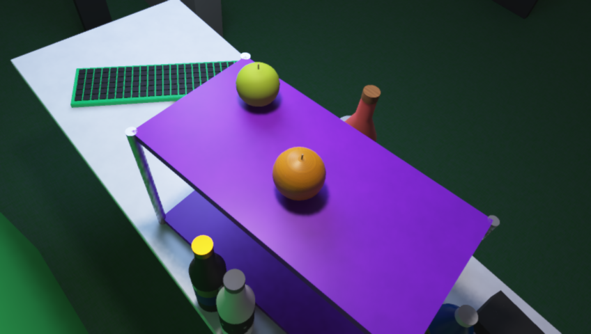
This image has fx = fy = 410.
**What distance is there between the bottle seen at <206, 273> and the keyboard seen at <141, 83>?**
Looks like 24.6 inches.

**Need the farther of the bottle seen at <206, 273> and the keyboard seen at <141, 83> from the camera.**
The keyboard is further.

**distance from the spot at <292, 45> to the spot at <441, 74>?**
Estimated: 36.4 inches.

